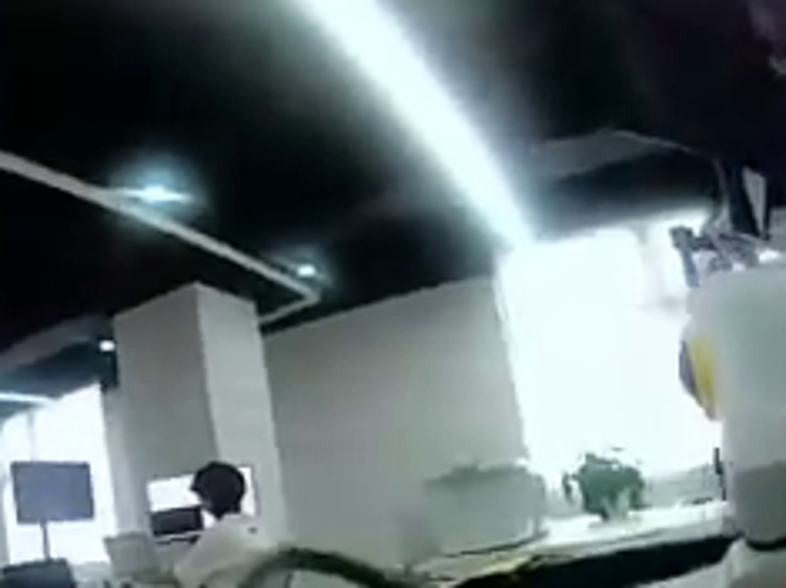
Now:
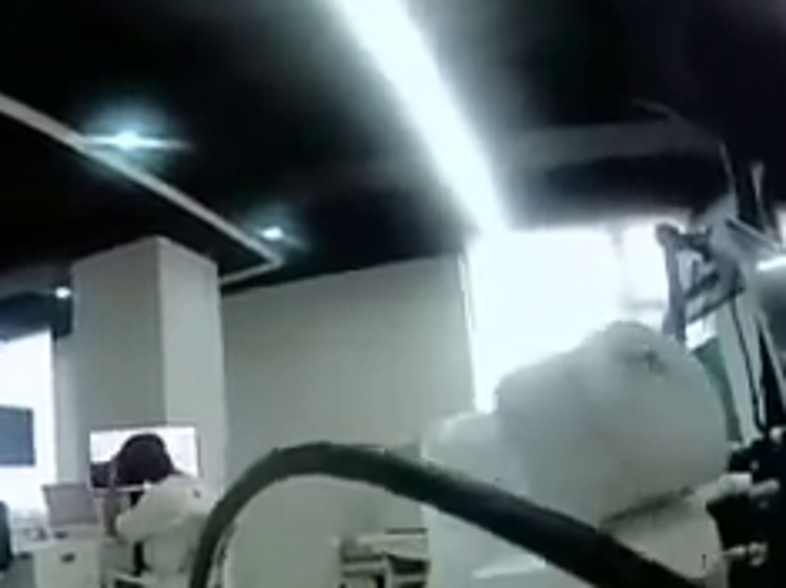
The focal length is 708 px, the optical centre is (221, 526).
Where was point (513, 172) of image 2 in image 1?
[534, 184]
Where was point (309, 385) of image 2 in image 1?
[357, 417]
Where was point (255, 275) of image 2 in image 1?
[293, 312]
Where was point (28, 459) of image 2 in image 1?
[88, 512]
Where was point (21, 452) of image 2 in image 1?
[81, 506]
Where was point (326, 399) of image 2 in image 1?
[373, 428]
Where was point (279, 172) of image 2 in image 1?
[304, 210]
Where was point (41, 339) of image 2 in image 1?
[90, 393]
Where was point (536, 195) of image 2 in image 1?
[559, 204]
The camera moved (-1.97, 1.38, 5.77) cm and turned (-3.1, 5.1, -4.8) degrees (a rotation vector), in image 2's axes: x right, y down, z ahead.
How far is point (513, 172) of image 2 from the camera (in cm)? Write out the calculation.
Same point in image 1: (534, 184)
Lens distortion: too large to triangulate
Estimated depth ~ 368.5 cm
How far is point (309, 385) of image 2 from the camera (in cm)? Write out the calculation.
Same point in image 1: (357, 417)
Lens distortion: small
Corrected for the turn = (357, 417) rotated by (3.1, -5.1, 4.8) degrees = (304, 388)
Parallax in x = 304 - 309 = -5 px, too small to triangulate
Estimated depth ~ 546.9 cm
